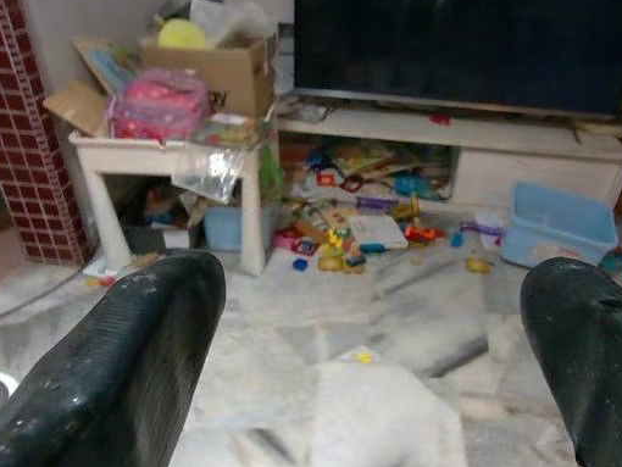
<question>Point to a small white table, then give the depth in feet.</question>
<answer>(165, 154), 4.2 ft</answer>
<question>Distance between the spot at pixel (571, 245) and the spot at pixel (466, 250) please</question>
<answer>approx. 1.0 ft</answer>
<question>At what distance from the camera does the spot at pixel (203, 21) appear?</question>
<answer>approx. 4.6 ft</answer>
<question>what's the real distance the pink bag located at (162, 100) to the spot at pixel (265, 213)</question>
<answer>approx. 1.3 ft</answer>
